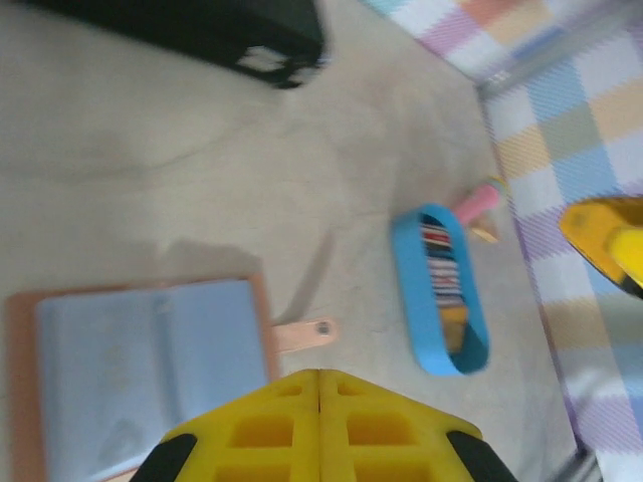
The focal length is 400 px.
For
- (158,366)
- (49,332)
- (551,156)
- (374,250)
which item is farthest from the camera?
(551,156)

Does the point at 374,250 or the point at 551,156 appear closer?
the point at 374,250

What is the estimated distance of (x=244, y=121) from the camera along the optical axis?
0.35 m

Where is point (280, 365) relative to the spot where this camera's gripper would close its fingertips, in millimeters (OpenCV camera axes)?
(-28, 60, 213)

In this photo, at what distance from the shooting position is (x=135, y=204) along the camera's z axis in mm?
264

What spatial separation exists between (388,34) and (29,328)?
0.60 m

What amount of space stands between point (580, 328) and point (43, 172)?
0.84m

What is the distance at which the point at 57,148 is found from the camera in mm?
241

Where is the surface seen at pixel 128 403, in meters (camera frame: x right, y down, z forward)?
(-0.104, 0.089, 0.217)

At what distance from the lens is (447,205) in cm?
57.6

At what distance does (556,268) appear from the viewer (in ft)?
2.48

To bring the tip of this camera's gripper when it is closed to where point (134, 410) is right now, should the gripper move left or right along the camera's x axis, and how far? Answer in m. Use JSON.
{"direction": "left", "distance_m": 0.102}

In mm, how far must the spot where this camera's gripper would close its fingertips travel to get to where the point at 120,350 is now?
172

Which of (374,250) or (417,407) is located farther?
(374,250)

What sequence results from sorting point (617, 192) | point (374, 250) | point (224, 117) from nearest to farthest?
point (224, 117) < point (374, 250) < point (617, 192)

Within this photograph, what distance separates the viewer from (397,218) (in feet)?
1.51

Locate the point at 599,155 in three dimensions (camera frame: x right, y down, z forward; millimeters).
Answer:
(521, -160, 717)

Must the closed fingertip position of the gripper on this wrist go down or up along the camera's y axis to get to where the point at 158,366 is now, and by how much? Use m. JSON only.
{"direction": "down", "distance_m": 0.038}

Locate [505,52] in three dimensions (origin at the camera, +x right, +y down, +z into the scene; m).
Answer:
(0.375, -0.374, 0.770)

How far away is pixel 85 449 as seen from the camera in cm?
19.8

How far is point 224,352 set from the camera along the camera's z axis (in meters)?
0.27

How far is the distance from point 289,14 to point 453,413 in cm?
43.8

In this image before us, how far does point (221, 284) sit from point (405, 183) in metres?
0.31

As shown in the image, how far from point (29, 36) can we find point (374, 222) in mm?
332

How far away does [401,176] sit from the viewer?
511 millimetres

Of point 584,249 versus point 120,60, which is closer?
point 584,249

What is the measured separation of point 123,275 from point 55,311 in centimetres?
4.6
